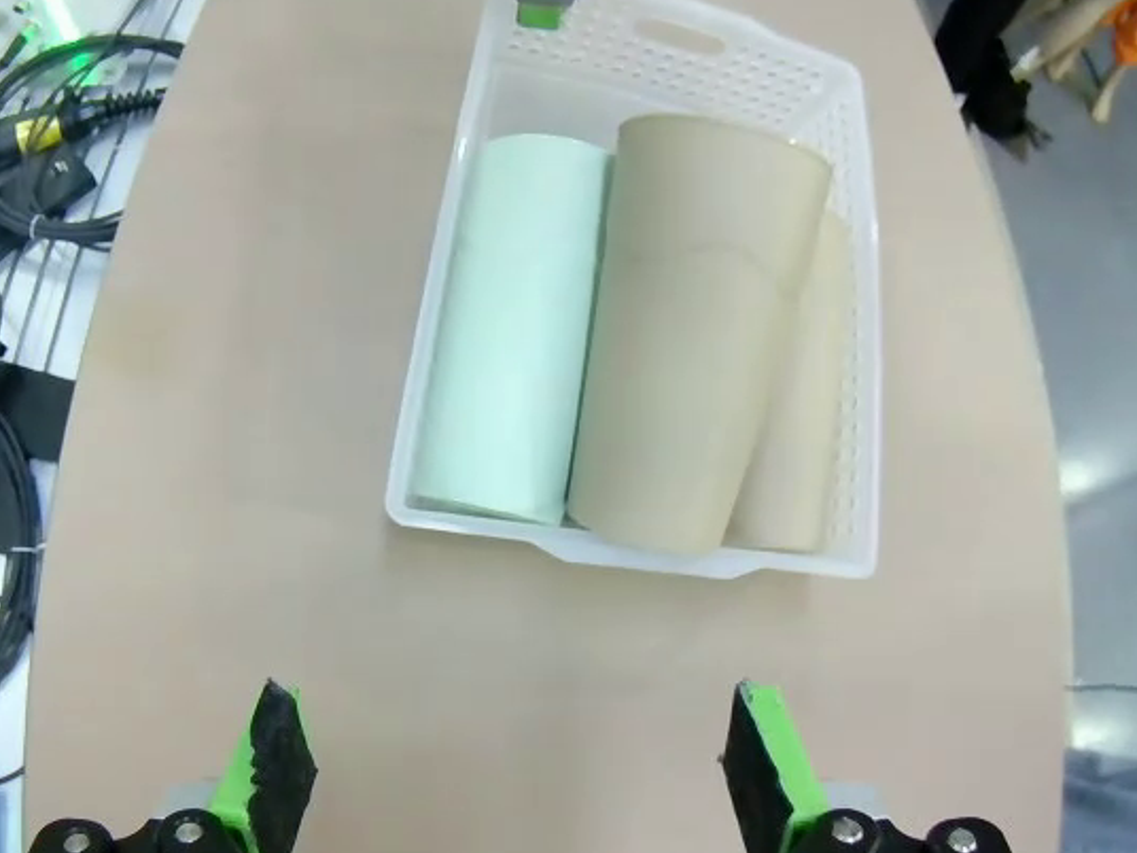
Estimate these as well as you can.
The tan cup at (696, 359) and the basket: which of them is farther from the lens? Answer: The basket
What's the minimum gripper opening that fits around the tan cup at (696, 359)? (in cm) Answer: About 7.4 cm
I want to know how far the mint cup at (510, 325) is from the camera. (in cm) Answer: About 30.0 cm
